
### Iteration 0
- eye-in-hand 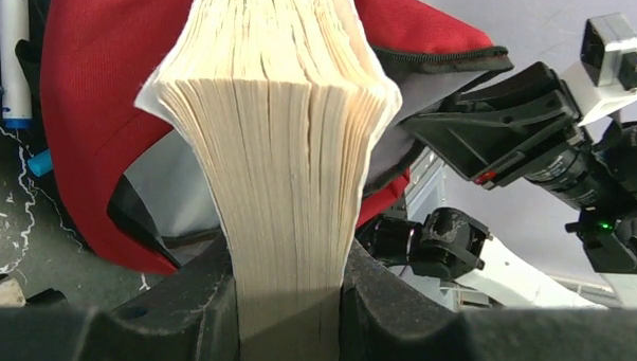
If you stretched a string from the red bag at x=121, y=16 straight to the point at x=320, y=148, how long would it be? It's about 175 millimeters.
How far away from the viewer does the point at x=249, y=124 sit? 84 millimeters or so.
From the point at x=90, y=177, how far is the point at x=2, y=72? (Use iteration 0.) It comes to 100 millimeters.

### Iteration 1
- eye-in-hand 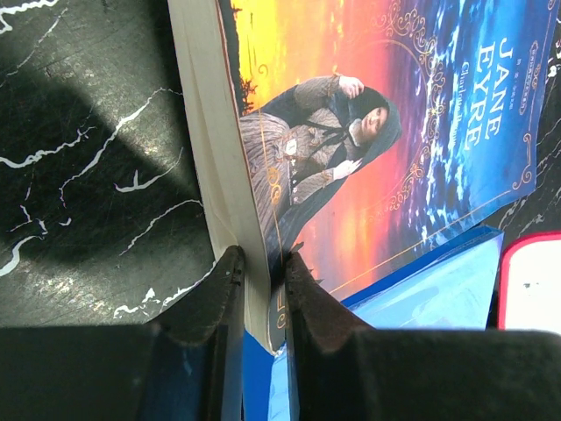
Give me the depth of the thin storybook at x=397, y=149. 163 millimeters, roughly.
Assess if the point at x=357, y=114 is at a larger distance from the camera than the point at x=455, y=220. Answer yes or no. no
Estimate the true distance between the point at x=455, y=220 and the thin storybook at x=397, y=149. 72 millimeters
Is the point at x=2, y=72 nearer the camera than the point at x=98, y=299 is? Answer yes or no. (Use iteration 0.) no

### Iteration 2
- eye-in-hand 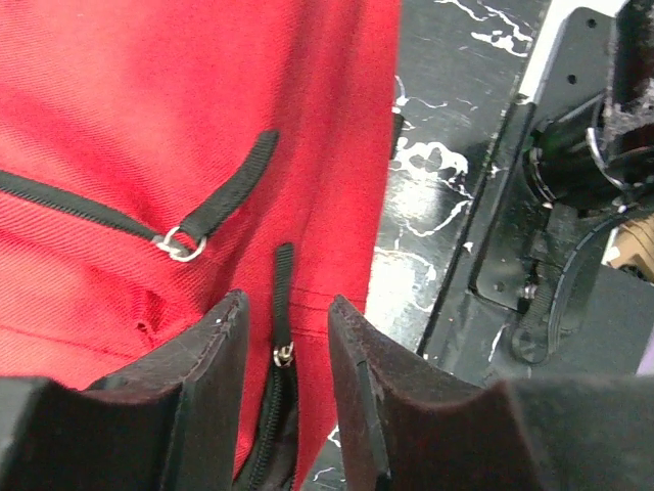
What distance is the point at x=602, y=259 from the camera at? The camera is 283 millimeters from the point at x=602, y=259.
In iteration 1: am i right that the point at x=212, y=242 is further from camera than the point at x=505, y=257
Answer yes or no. no
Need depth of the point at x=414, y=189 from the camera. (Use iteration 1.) 179 millimeters from the camera.

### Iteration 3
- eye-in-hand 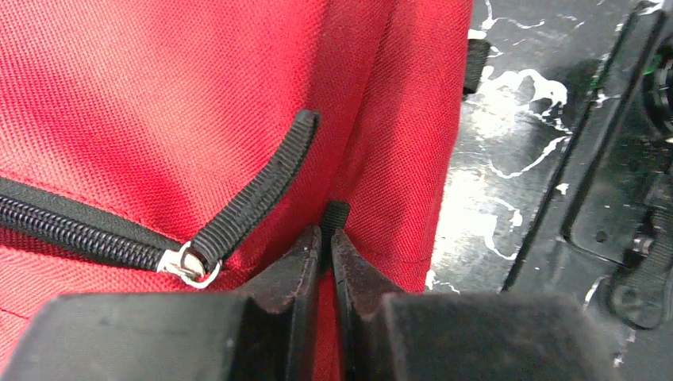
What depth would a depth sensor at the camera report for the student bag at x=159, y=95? Estimated at 103 millimeters.
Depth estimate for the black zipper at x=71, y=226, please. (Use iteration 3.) Roughly 86 millimeters from the viewpoint.
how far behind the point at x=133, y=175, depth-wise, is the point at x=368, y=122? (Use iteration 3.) Around 40 millimeters deeper.

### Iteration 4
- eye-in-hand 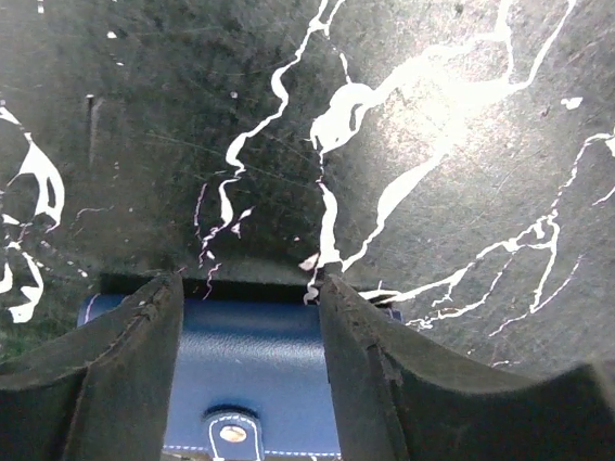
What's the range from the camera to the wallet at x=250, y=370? Looks like 156 millimeters.
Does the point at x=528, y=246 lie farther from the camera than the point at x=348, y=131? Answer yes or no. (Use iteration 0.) yes
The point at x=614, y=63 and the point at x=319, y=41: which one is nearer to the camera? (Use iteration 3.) I'd say the point at x=319, y=41.
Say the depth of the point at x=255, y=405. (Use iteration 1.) Around 168 millimeters.
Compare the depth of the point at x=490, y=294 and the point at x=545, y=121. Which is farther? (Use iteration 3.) The point at x=545, y=121, I'd say.
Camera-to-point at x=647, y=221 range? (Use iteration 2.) 291 millimeters or so.
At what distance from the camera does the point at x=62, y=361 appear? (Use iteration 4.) The depth is 73 millimeters.
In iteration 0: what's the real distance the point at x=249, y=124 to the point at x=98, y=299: About 40 millimeters apart.
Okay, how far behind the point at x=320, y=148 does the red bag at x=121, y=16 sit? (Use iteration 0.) The red bag at x=121, y=16 is farther by 127 millimeters.
